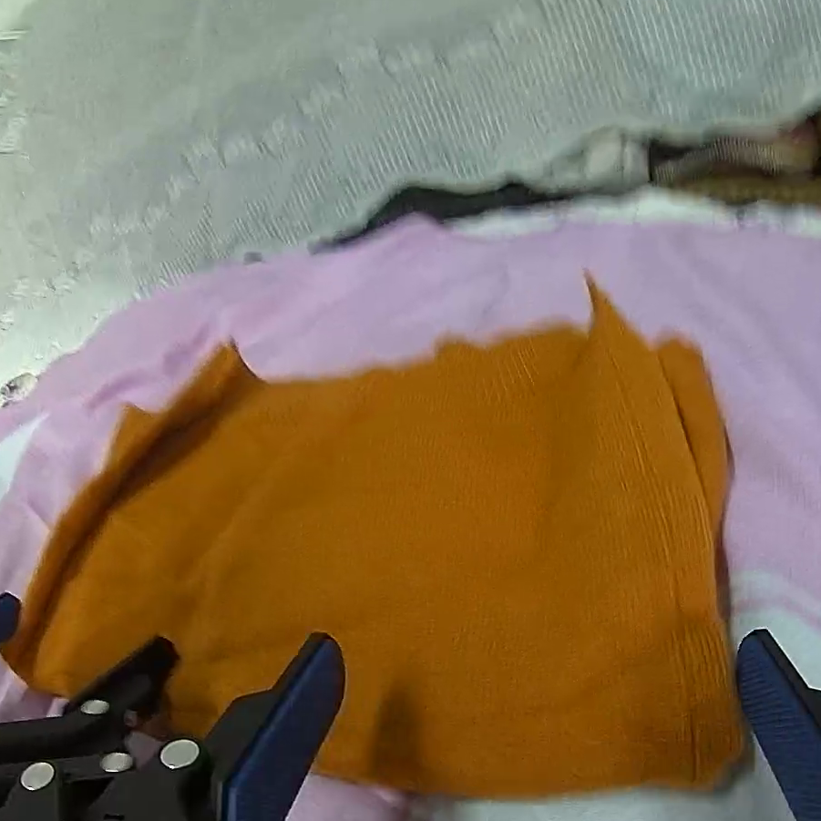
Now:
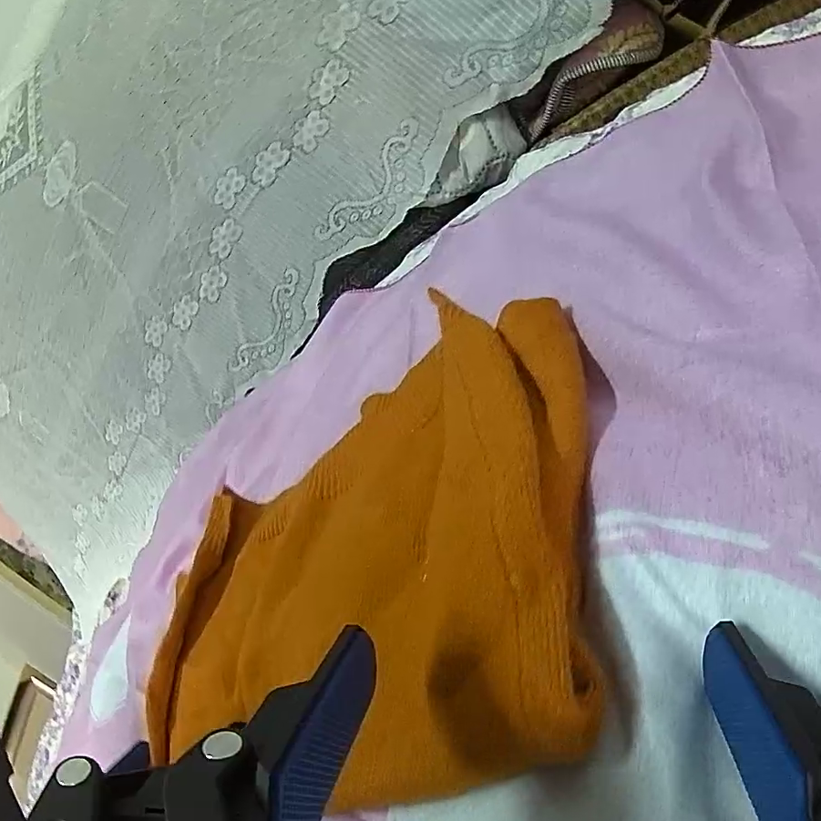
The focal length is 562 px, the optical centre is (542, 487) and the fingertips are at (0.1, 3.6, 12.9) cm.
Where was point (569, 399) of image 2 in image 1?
[714, 455]
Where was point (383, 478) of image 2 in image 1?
[462, 428]
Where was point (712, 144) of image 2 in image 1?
out of view
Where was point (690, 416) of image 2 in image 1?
out of view
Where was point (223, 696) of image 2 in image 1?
[171, 576]
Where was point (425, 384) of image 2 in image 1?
[543, 362]
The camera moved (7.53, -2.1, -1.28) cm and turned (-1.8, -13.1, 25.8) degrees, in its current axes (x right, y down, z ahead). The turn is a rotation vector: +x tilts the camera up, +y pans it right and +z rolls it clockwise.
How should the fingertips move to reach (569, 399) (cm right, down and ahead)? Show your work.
Match in image 1: (714, 455)
Lens distortion: small
Without the rotation = (714, 455) rotated by (1.8, 13.1, -25.8) degrees = (824, 324)
Parallax in x = 824 - 569 = 255 px
Pixels from centre = 824 - 542 = 282 px
Depth = (focal length × move right - pixels from centre × move ahead) / parallax = (562 × 7.53 - 282 × (-1.28)) / 255 = (4231.86 - (-360.96)) / 255 = 4592.82 / 255 = 18.0 cm
Right of the camera = (x - centre x) × depth / focal length = (569 - 542) × 18.0 / 562 = 0.9 cm
Down from the camera = (y - centre y) × depth / focal length = (399 - 487) × 18.0 / 562 = -2.8 cm
Offset = (right, down, depth) - fingertips = (0.9, -2.8, 18.0) - (0.1, 3.6, 12.9) = (0.8, -6.4, 5.1) cm
Would the fingertips close on that exact spot? no
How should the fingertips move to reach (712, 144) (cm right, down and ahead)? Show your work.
Match in image 1: out of view, so can't triangulate
Depth by eye ≈ 21.3 cm
Right of the camera ≈ 7.7 cm
Down from the camera ≈ -15.6 cm
Offset = (right, down, depth) - fingertips = (7.7, -15.6, 21.3) - (0.1, 3.6, 12.9) = (7.6, -19.2, 8.4) cm
Would the fingertips close on that exact spot? no
